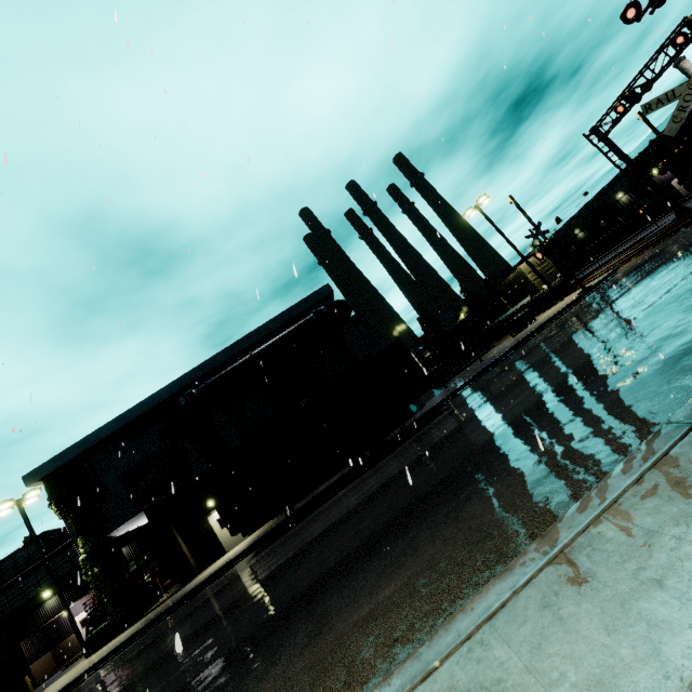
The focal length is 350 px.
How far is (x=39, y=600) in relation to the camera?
27484mm

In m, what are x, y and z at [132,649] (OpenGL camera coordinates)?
(-8.60, -12.22, -13.94)

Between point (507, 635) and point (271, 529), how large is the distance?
657 inches

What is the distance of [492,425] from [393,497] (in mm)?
3061

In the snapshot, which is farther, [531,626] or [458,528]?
[458,528]

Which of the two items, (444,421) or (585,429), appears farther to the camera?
(444,421)

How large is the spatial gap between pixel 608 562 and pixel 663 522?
466mm

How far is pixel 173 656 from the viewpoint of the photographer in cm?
877

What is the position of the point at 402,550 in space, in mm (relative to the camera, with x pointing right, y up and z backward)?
(893, -3225, -5445)

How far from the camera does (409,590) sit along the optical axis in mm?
4273

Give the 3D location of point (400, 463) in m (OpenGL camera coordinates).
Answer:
(1.90, -4.07, -12.02)

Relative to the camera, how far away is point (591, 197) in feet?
173

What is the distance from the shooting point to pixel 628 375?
579 centimetres

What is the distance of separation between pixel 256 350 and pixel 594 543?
21.2 meters

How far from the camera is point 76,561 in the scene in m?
28.4

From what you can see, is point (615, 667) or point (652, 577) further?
point (652, 577)

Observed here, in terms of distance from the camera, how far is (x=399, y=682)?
2602 millimetres

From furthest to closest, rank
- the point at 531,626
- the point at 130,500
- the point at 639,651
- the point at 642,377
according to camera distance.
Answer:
1. the point at 130,500
2. the point at 642,377
3. the point at 531,626
4. the point at 639,651

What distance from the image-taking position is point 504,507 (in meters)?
4.57

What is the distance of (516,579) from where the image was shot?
109 inches

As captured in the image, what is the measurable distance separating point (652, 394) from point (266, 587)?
9.30 metres

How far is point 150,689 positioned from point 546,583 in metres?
9.56

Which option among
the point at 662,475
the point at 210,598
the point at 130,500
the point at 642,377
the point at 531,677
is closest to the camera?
the point at 531,677
